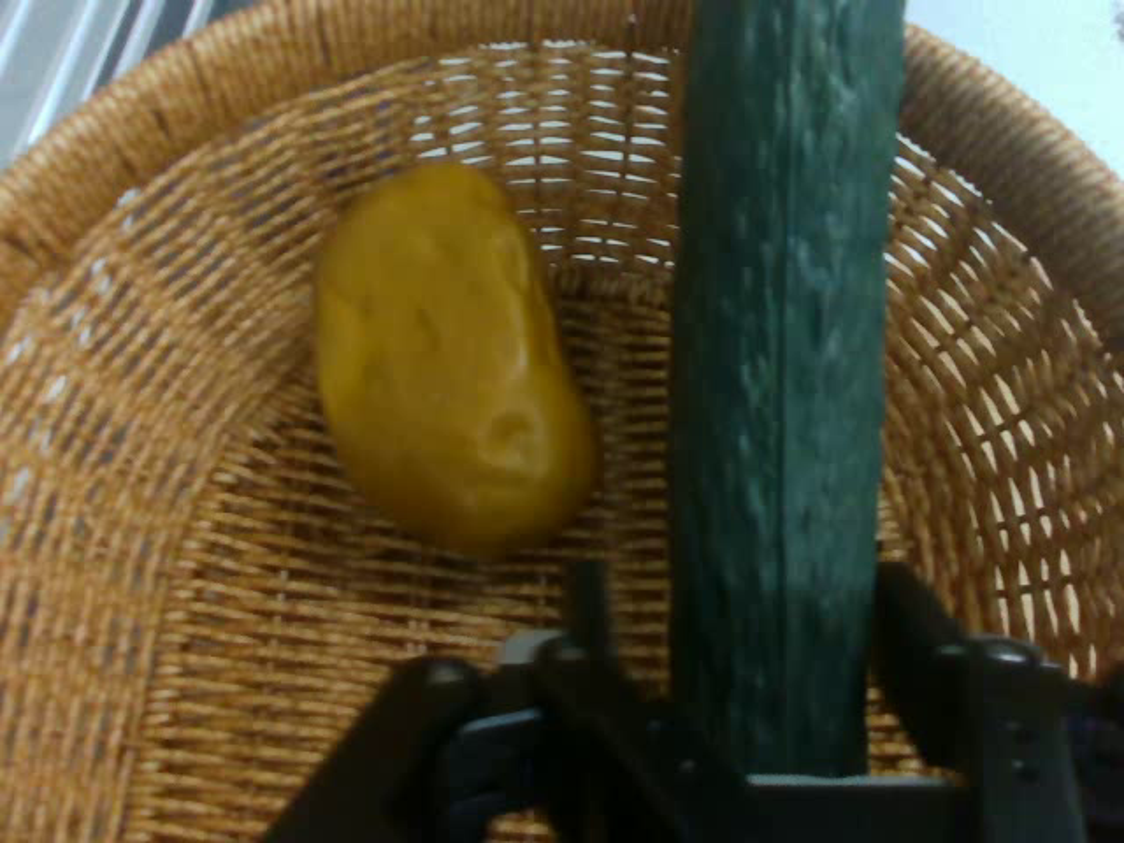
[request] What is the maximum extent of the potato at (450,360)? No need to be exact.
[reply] approx. 91 mm
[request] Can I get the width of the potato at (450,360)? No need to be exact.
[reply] approx. 55 mm
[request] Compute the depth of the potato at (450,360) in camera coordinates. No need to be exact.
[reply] approx. 230 mm
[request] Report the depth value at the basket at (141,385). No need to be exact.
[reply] approx. 263 mm
